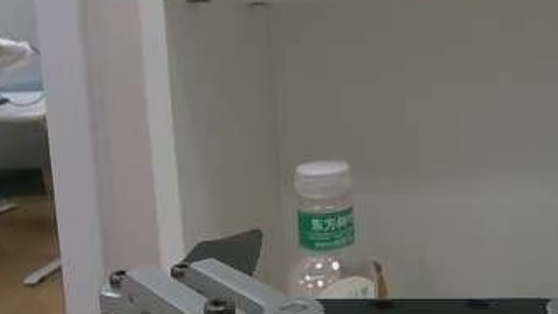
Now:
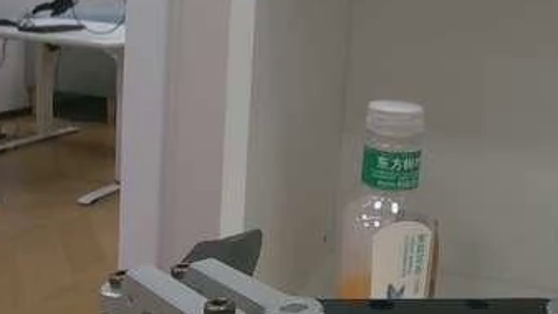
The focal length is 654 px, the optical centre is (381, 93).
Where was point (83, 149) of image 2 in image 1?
[24, 226]
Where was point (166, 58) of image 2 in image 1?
[93, 140]
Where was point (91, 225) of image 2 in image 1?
[41, 305]
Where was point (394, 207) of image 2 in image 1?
[335, 265]
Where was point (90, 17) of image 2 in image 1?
[13, 88]
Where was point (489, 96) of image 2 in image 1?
[416, 133]
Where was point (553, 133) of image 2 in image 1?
[482, 159]
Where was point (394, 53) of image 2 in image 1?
[320, 104]
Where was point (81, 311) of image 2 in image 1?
out of view
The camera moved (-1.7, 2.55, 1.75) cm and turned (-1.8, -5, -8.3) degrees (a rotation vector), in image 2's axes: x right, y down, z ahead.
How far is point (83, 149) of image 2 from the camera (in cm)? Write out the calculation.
In image 1: (24, 226)
Lens distortion: small
Corrected for the turn = (24, 226) rotated by (1.8, 5, 8.3) degrees = (83, 153)
Parallax in y = 153 - 149 = 4 px, too small to triangulate
Depth by eye ≈ 364.3 cm
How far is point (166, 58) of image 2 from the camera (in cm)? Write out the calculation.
In image 1: (93, 140)
Lens distortion: small
Corrected for the turn = (93, 140) rotated by (1.8, 5, 8.3) degrees = (157, 82)
Parallax in y = 82 - 58 = 24 px
Pixels from centre = 82 - 93 = -11 px
Depth = (focal length * move down - pixels from centre * move ahead) / parallax = (654 * 2.55 - (-11) * 1.75) / 24 = (1667.7 - (-19.25)) / 24 = 1686.95 / 24 = 70.3 cm
